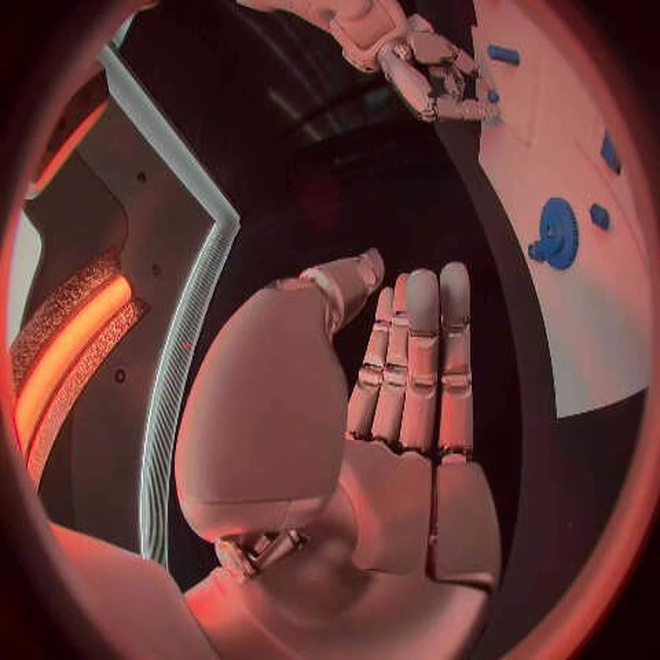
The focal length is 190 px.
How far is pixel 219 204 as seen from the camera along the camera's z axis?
1.591 m

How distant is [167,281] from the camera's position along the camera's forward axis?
48.30 inches

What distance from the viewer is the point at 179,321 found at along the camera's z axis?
133.0 cm

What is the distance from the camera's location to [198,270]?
1459 mm

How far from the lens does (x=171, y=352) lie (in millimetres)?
1267

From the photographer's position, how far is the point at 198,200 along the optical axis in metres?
1.400

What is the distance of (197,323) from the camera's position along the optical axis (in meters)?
1.467
